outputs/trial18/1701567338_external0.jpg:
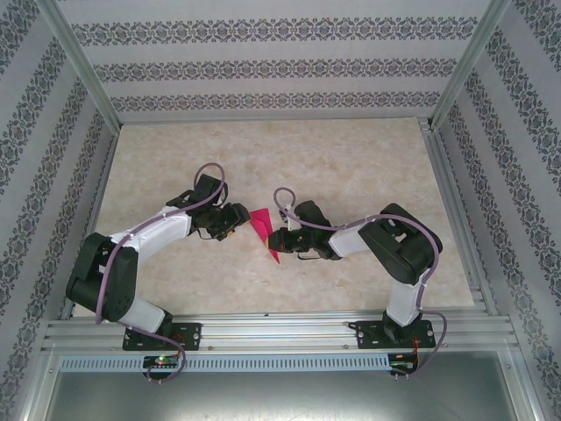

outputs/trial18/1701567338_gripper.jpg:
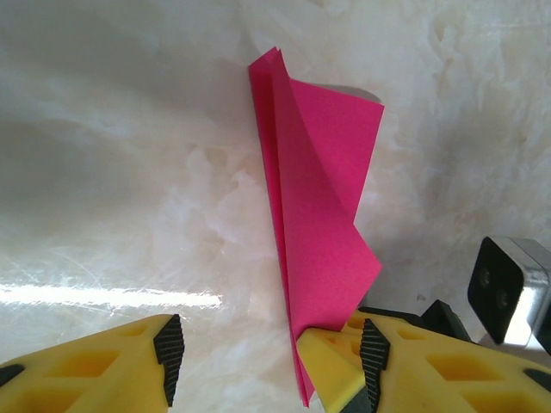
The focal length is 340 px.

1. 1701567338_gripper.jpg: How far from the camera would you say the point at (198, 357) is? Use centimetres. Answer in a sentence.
The range from the camera to the point at (198, 357) is 16.3 centimeters.
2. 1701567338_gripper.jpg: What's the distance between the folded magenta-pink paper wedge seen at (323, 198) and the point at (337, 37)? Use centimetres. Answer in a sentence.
The folded magenta-pink paper wedge seen at (323, 198) and the point at (337, 37) are 7.2 centimeters apart.
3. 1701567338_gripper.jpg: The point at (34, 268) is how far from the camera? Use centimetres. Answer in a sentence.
The estimated depth of the point at (34, 268) from the camera is 11.3 centimeters.
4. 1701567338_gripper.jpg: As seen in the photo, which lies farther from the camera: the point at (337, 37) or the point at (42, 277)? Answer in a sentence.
Of the point at (337, 37) and the point at (42, 277), the more distant from the viewpoint is the point at (337, 37).
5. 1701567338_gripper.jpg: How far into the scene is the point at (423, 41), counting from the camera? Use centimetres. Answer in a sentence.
The camera's distance to the point at (423, 41) comes out to 17.8 centimeters.
